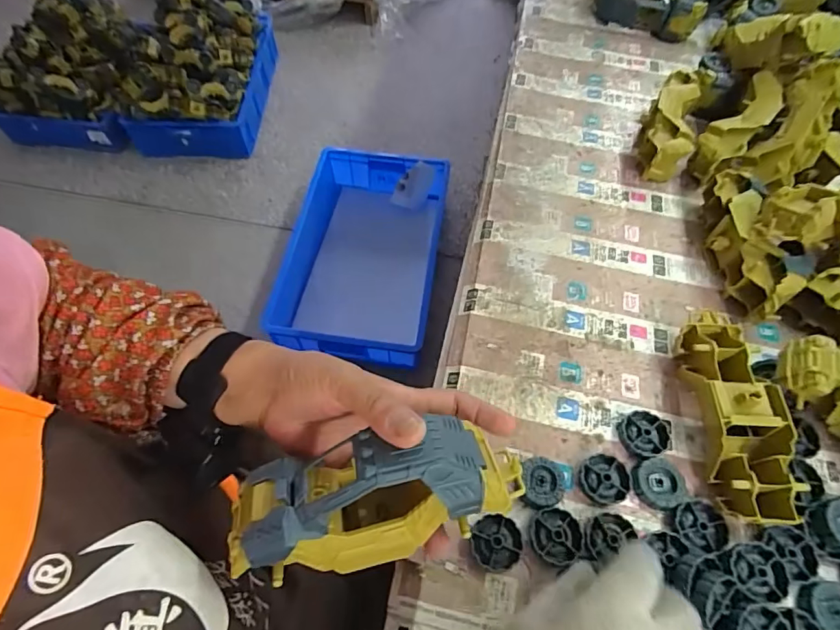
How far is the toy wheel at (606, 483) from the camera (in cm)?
37.6
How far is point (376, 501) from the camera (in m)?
0.240
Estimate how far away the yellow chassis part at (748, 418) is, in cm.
39.2
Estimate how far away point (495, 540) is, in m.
0.346
